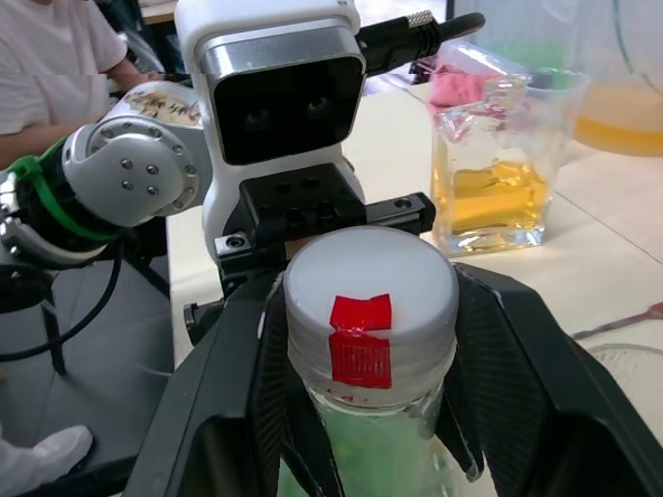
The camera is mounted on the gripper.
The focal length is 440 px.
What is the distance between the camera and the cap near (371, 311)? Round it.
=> 9 centimeters.
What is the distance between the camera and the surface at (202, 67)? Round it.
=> 10 centimeters.
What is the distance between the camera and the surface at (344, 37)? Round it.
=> 11 centimeters.
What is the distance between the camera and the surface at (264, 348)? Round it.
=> 7 centimeters.
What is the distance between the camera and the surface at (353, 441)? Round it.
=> 10 centimeters.
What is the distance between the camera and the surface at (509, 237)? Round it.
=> 39 centimeters.
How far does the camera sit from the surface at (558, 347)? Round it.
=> 6 centimeters.
